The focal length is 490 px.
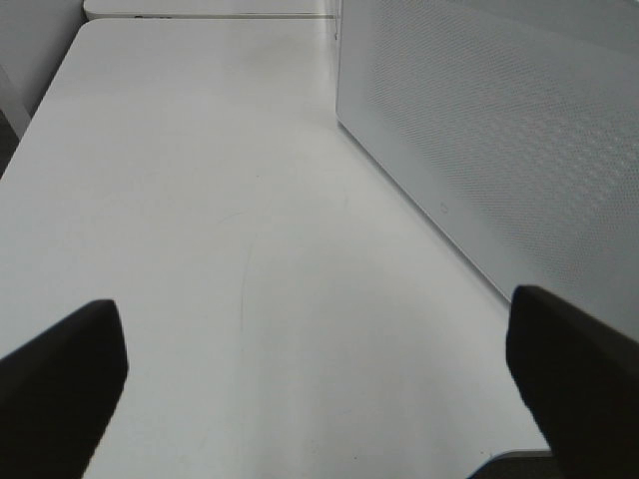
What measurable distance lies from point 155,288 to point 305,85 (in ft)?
1.027

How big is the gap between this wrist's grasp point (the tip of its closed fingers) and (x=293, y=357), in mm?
267

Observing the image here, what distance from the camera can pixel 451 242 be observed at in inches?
17.55

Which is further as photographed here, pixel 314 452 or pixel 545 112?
pixel 314 452

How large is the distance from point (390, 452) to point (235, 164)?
310mm

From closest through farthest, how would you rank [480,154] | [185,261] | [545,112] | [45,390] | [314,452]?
1. [45,390]
2. [545,112]
3. [314,452]
4. [480,154]
5. [185,261]

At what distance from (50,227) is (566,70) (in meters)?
0.434

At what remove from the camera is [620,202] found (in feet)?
0.903

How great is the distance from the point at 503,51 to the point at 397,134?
0.150m

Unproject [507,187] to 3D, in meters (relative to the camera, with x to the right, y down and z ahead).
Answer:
(0.134, -0.022, 0.350)

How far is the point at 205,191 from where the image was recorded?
488mm

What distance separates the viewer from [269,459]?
0.330m

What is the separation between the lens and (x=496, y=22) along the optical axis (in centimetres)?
30.7

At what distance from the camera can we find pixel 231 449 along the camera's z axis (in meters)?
0.334

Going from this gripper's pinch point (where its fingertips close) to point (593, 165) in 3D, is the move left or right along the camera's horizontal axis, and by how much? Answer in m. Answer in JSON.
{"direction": "right", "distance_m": 0.157}

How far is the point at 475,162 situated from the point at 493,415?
0.182m

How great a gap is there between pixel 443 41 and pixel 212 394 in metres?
0.303

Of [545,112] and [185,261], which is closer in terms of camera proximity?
[545,112]

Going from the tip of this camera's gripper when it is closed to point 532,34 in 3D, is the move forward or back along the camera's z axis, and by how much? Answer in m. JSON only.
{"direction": "forward", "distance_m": 0.166}

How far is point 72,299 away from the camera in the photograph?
408mm

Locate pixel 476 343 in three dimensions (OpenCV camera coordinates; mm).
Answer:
(123, 98, 384)

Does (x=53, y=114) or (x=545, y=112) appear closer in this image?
(x=545, y=112)

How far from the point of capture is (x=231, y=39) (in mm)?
667

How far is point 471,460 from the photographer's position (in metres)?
0.331

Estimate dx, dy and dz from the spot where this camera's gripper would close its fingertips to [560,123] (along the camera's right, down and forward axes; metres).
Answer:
(0.143, -0.087, 0.171)

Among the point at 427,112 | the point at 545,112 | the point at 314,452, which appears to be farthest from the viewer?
the point at 427,112

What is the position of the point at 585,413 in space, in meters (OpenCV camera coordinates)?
(0.050, 0.037, 0.093)
